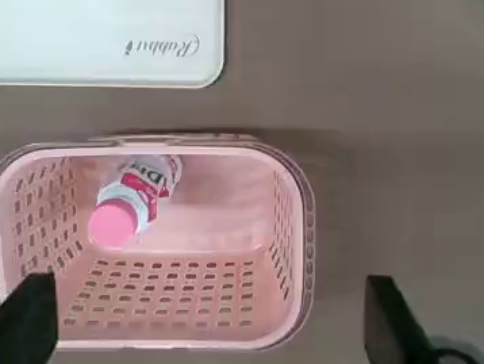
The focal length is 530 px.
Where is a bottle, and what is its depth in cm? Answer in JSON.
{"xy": [129, 200], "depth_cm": 45.4}
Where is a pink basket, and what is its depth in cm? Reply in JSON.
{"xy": [219, 275], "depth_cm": 61.6}
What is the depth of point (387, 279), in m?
0.138
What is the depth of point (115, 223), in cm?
44.0
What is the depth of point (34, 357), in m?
0.128
